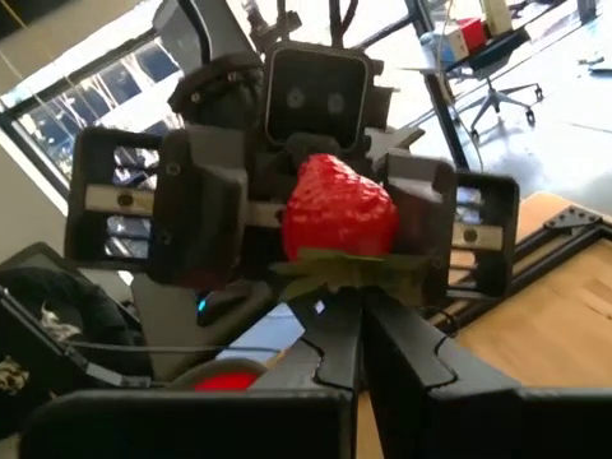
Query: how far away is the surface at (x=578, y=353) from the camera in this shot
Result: 49.1 cm
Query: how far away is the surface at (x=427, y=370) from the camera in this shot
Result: 6.2 cm
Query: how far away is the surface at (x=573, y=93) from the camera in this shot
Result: 290.0 cm
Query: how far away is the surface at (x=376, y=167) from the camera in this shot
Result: 16.0 cm
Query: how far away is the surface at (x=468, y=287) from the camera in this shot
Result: 17.9 cm
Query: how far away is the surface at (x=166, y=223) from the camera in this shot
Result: 15.2 cm
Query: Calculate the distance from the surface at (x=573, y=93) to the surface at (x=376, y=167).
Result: 347.9 cm
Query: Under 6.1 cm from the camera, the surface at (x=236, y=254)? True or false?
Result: false
